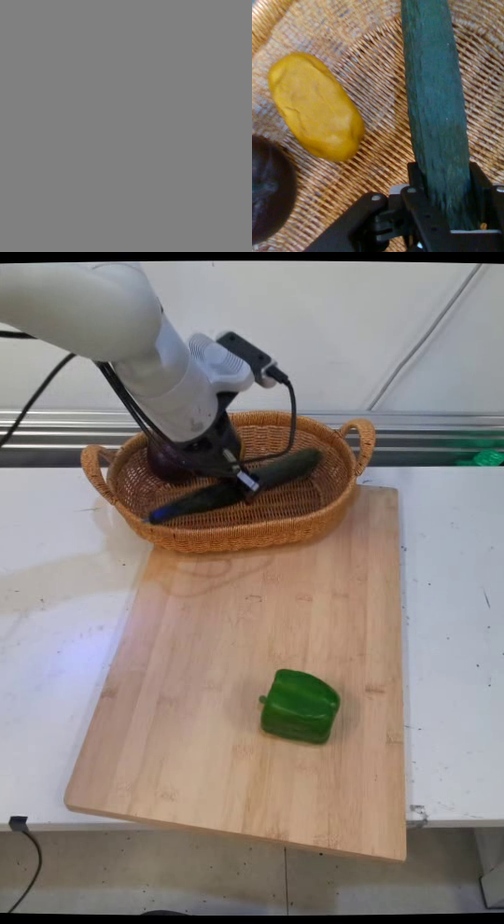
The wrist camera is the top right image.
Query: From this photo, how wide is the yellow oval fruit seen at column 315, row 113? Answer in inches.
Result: 1.9 in
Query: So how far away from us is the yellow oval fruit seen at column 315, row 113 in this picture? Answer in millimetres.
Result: 227 mm
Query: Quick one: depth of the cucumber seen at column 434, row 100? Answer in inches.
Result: 6.3 in
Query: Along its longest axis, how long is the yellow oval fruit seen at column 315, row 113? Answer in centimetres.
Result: 9.1 cm
